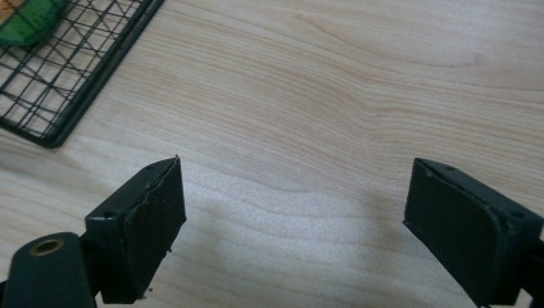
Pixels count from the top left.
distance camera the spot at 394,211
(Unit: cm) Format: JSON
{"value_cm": 11.3}
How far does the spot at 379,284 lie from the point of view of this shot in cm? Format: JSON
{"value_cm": 10.4}
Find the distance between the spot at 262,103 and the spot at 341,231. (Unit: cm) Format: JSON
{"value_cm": 6.8}
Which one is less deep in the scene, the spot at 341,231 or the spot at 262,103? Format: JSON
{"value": "spot at 341,231"}
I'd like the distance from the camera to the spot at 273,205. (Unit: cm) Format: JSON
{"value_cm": 11.6}
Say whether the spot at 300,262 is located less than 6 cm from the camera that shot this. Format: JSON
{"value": false}
